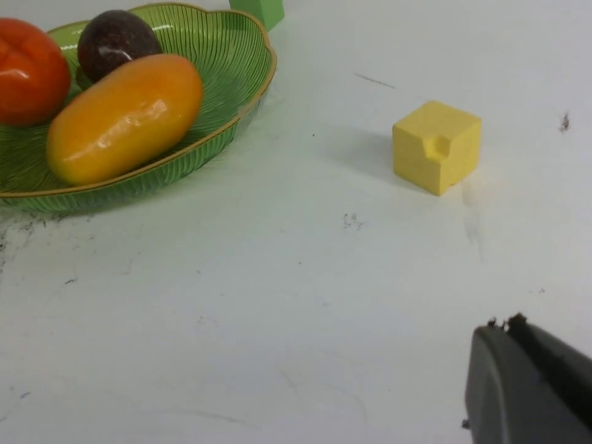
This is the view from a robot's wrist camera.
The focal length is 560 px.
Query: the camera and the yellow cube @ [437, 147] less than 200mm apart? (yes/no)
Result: No.
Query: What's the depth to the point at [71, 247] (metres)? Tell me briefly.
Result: In this image, the depth of the point at [71, 247] is roughly 0.335m.
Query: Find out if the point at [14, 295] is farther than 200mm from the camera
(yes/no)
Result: Yes.
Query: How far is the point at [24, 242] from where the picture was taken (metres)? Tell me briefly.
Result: Looking through the camera, the point at [24, 242] is about 0.344m away.
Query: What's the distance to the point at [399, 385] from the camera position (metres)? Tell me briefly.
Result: Along the camera's viewing axis, the point at [399, 385] is 0.240m out.
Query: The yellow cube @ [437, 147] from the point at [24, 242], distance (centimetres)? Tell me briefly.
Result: A straight line from the yellow cube @ [437, 147] to the point at [24, 242] would be 25.3cm long.
